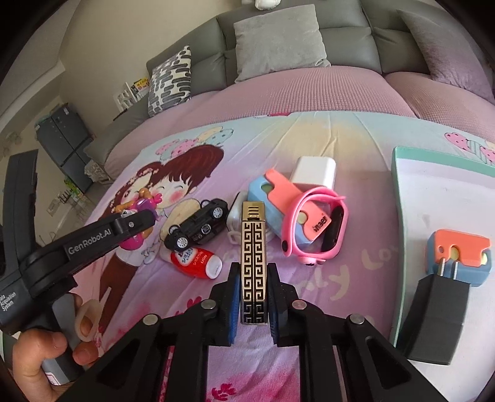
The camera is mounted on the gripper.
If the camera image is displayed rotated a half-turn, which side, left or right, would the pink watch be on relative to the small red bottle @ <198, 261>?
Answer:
Left
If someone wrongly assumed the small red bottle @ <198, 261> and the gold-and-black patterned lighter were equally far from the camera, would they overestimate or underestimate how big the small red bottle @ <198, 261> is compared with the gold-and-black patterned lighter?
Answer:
Underestimate
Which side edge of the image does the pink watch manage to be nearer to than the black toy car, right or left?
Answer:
Right
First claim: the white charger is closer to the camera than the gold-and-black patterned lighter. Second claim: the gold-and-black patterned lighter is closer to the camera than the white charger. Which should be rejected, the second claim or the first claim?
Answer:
The first claim
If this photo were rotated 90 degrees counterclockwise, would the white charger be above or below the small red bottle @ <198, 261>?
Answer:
Above
